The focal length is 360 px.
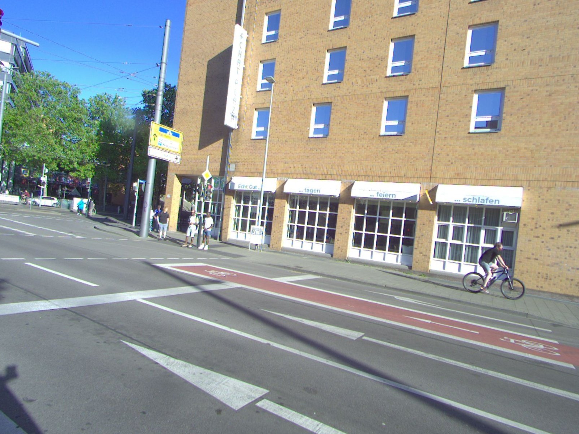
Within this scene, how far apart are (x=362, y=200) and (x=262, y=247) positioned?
5570mm

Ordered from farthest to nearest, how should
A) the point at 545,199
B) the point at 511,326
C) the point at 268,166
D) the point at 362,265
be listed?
the point at 268,166, the point at 362,265, the point at 545,199, the point at 511,326

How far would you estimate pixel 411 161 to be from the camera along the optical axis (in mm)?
16530

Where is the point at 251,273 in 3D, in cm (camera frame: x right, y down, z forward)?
(-122, 174, 1128)

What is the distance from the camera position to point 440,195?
15.4m

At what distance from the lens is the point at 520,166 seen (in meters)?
14.4

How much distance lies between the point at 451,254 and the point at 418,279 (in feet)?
8.38

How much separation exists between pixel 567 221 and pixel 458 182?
405 centimetres

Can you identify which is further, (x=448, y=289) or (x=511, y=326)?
(x=448, y=289)

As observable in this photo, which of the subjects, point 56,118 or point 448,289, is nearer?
point 448,289

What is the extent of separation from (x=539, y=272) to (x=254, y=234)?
40.4ft

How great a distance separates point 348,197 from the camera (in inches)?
705

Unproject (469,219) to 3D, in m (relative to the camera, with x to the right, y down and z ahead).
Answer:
(7.76, 0.11, 15.47)

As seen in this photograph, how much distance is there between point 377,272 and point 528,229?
5979mm

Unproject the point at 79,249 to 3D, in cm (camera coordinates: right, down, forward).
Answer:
(-707, 104, 1189)

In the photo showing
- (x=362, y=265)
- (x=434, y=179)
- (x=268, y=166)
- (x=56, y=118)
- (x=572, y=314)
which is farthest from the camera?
(x=56, y=118)

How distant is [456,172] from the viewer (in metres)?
15.5

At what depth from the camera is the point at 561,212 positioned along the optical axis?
1361cm

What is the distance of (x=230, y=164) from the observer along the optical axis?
21.9m

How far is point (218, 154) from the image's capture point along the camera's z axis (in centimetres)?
2264

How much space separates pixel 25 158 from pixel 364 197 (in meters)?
56.2

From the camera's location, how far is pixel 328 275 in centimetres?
1308

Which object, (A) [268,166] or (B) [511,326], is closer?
(B) [511,326]
